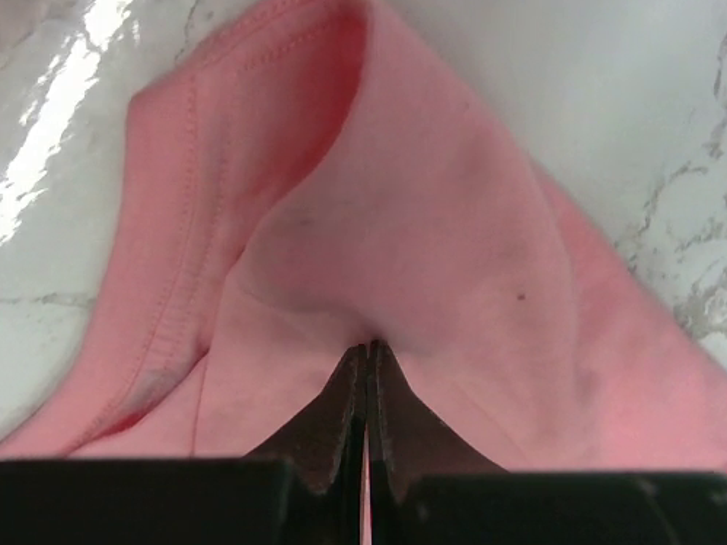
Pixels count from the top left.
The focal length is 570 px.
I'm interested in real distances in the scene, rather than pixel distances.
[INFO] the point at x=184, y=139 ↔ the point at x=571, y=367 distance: 12.0 cm.
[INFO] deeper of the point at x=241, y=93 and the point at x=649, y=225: The point at x=649, y=225.
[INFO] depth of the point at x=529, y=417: 16.9 cm.
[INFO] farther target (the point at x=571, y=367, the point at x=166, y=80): The point at x=571, y=367.
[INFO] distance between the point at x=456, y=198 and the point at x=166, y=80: 7.0 cm.
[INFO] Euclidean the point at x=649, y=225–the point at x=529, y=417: 6.5 cm.
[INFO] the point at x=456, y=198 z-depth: 13.8 cm.
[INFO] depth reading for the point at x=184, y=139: 12.5 cm.
